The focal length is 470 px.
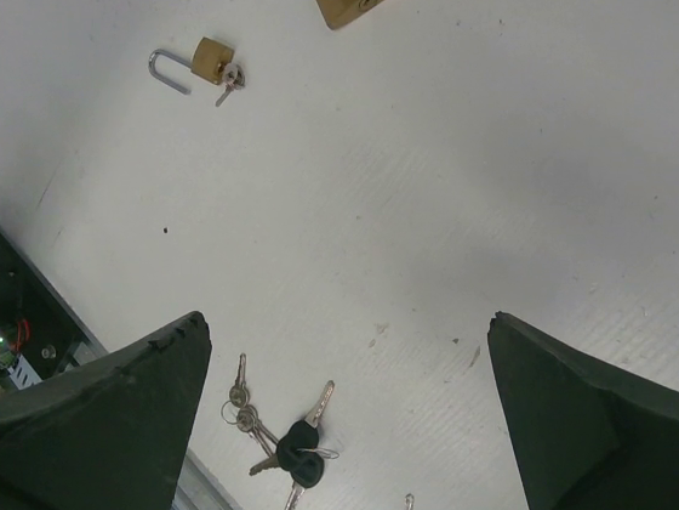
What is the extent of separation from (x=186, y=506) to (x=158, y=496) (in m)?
0.36

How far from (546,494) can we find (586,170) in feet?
0.76

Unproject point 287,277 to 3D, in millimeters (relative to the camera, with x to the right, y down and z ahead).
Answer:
(-40, 17, 367)

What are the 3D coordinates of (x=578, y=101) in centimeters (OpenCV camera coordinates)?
(14.6, -9.4, 28.3)

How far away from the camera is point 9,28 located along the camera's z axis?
19.26 inches

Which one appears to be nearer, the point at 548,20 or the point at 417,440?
the point at 548,20

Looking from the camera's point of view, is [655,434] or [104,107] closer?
[655,434]

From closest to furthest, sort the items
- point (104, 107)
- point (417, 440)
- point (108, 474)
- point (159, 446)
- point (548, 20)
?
point (108, 474), point (159, 446), point (548, 20), point (417, 440), point (104, 107)

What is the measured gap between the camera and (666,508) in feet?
0.21

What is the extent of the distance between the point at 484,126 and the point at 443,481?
9.54 inches

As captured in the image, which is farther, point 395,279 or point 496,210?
point 395,279

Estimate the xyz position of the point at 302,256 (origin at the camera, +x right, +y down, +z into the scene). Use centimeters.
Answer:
(-2.8, 0.2, 36.2)

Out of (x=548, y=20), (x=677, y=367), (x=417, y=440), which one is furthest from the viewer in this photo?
(x=417, y=440)

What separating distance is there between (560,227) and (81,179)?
0.42m

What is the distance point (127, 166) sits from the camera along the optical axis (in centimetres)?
43.0

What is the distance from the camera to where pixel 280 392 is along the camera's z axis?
0.37 metres

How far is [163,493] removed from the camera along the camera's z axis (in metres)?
0.11

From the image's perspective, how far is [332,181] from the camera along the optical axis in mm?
350

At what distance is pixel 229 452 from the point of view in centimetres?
39.4

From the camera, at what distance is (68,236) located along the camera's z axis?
1.521ft

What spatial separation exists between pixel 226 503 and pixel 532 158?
0.37m

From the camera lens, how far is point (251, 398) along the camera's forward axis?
15.09 inches

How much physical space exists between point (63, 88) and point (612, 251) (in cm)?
49.2
